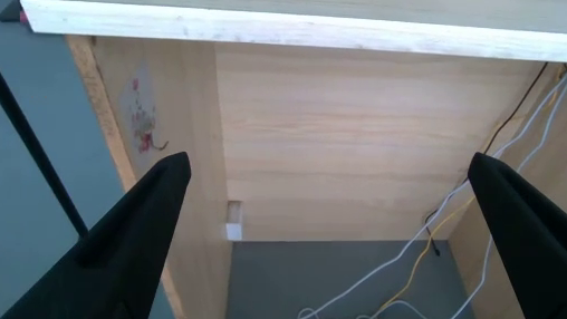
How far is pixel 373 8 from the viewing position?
208 mm

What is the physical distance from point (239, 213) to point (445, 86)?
0.638 m

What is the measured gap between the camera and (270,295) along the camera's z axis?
111.0 cm

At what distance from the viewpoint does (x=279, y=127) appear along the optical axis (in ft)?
2.965

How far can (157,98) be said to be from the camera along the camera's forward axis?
14.73 inches

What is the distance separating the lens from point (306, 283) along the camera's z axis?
113.5cm

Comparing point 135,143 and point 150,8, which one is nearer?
point 150,8

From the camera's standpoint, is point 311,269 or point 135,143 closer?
point 135,143

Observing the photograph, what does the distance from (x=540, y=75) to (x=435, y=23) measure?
81.0 cm

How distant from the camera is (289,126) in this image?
90.3 cm

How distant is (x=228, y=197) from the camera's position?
3.502 ft

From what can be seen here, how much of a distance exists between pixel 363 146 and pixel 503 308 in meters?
0.610

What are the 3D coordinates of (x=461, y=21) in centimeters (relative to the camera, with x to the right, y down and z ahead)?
(9.8, -7.5, 20.0)

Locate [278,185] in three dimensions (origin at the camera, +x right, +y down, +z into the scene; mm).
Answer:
(-14, 78, 1049)

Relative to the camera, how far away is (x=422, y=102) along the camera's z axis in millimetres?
872

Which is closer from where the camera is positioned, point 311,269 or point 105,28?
point 105,28

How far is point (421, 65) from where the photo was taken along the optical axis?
0.807 metres

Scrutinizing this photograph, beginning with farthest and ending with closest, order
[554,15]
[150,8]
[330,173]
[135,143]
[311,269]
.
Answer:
[311,269]
[330,173]
[135,143]
[554,15]
[150,8]

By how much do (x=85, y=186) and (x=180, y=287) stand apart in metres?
1.009

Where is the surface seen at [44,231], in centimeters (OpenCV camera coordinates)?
(-73.9, 22.5, 116.7)

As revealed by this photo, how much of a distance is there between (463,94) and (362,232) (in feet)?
1.880

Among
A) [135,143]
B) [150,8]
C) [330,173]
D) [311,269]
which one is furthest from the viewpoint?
[311,269]

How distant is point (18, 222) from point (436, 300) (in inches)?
52.61
